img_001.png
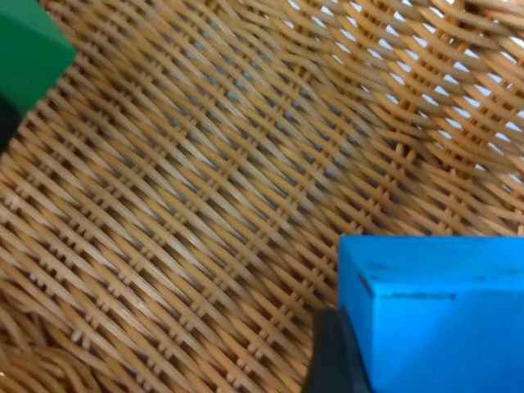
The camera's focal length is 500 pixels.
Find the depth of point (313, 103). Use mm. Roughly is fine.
187 mm.
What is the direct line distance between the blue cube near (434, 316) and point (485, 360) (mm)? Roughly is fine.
11 mm.
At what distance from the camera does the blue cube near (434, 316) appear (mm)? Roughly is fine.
86 mm.
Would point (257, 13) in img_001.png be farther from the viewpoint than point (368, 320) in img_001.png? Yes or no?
Yes.
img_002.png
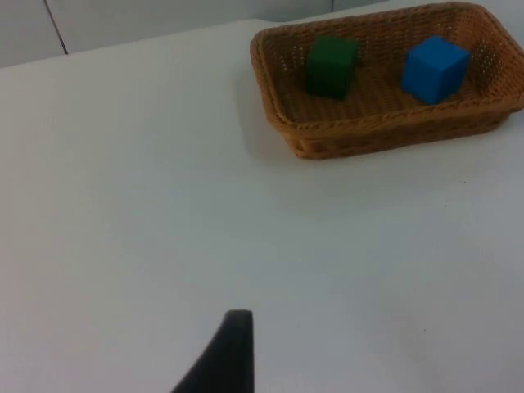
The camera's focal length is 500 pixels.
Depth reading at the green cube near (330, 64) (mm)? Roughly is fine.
564 mm.
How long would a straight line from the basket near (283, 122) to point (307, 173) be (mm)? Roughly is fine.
72 mm.
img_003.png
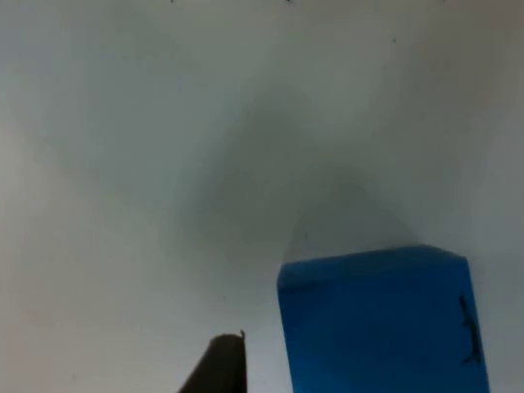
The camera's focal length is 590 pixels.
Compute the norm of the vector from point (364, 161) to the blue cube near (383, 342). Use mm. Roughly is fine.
70 mm.
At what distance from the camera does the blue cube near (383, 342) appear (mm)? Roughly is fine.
147 mm.
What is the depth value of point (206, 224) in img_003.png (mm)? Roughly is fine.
200 mm.
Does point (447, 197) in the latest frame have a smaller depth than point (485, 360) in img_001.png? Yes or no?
No.
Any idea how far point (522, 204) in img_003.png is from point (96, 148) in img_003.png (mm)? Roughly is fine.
142 mm.
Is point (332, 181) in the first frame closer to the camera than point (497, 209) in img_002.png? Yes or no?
Yes.
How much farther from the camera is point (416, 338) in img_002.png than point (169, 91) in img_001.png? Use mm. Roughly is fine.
230 mm.
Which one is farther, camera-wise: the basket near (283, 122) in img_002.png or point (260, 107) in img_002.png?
Point (260, 107) in img_002.png.
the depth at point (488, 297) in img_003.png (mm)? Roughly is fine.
194 mm.
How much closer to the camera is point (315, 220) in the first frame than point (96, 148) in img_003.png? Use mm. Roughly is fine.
28 mm.
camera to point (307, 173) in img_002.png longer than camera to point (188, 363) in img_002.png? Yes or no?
Yes.
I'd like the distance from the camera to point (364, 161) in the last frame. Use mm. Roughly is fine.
197 mm.
